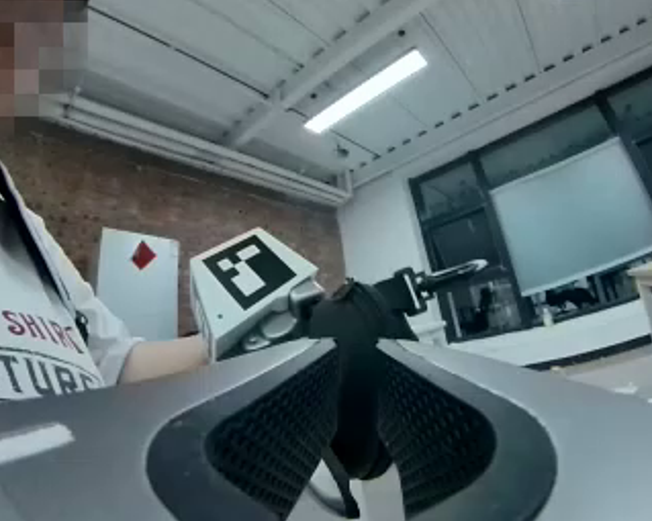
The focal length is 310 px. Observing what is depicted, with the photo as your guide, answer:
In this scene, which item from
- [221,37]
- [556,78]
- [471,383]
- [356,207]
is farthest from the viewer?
[356,207]

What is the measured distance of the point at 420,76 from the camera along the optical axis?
99.66 inches

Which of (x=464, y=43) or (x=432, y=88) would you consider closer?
(x=464, y=43)

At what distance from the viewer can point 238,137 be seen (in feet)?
9.839

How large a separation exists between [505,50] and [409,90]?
1060 millimetres

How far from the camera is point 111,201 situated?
253.1cm

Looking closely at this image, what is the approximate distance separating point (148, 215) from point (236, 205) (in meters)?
1.018

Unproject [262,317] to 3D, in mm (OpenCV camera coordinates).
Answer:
(-44, 40, 218)

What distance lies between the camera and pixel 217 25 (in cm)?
182.5

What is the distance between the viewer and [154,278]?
2.172 m

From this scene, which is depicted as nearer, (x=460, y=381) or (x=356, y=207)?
(x=460, y=381)

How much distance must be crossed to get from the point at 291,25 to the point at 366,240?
2984mm

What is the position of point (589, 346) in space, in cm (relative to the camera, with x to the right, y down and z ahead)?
(257.7, 101.1, 253.4)

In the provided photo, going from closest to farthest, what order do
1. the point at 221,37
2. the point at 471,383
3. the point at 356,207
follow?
the point at 471,383, the point at 221,37, the point at 356,207

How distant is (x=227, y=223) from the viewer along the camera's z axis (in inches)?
133.41

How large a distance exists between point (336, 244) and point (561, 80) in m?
3.605

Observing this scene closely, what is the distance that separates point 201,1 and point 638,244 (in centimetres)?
444.1

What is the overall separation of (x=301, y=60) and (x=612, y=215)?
3470mm

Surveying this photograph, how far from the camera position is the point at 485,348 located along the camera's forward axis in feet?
10.937

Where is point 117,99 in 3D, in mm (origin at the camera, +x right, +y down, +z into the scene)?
(-2026, -1405, 2380)

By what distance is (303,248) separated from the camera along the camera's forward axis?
410.0cm

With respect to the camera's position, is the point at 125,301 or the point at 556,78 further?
the point at 556,78

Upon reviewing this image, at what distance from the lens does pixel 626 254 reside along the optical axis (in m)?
2.331
